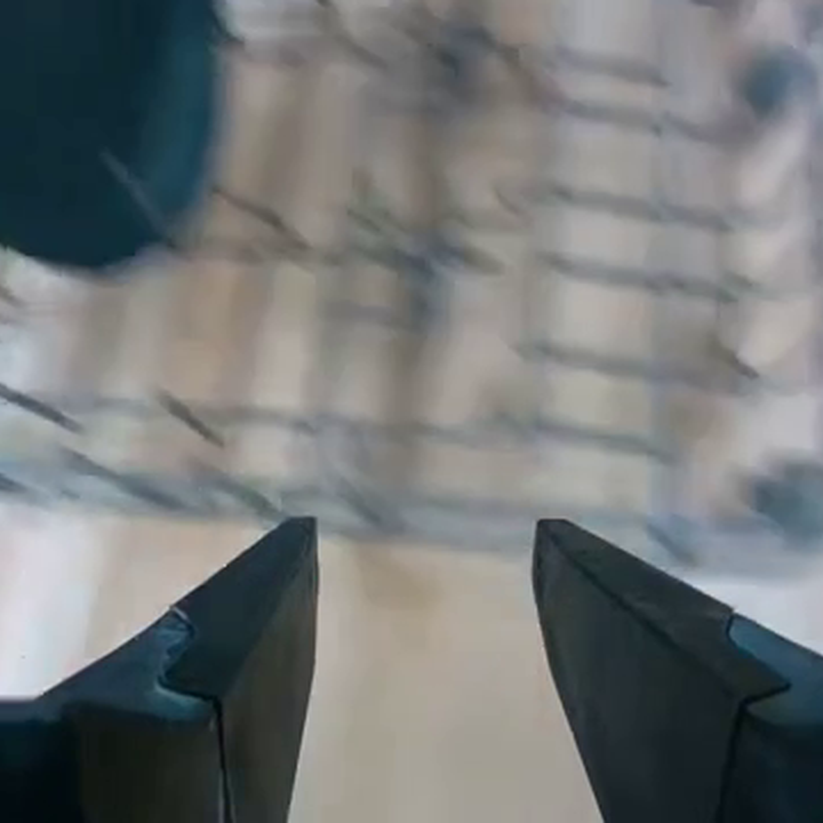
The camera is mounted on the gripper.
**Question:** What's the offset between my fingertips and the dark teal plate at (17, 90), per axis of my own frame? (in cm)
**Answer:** left 11.7 cm, up 7.3 cm, forward 15.0 cm

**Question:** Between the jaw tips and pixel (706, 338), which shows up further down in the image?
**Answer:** the jaw tips

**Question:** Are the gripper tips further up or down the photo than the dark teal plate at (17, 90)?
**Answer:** down

